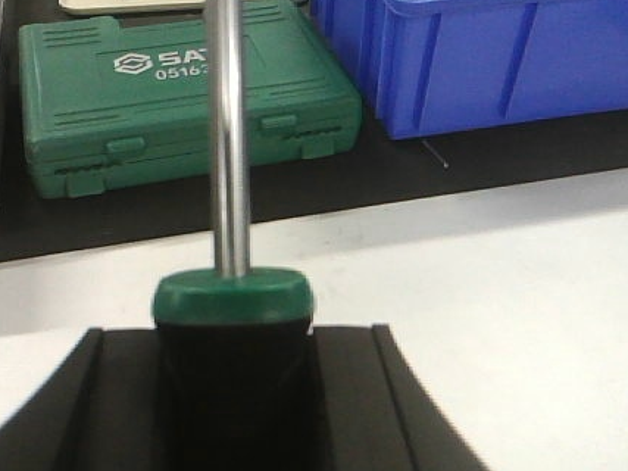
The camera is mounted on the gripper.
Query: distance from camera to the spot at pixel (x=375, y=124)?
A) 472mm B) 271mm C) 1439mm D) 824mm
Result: D
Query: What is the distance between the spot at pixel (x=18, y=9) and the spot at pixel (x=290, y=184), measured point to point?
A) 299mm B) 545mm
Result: B
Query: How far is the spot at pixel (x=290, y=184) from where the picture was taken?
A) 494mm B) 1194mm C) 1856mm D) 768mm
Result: D
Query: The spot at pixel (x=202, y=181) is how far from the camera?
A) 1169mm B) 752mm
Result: B
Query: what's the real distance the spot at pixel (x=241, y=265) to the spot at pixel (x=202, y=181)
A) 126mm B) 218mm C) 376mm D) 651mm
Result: D
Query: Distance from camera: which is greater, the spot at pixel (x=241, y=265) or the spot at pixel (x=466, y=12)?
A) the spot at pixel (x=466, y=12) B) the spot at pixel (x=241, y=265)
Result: A
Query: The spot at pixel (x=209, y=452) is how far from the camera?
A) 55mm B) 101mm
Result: B
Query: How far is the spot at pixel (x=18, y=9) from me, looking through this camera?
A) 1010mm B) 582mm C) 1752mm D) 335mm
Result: A
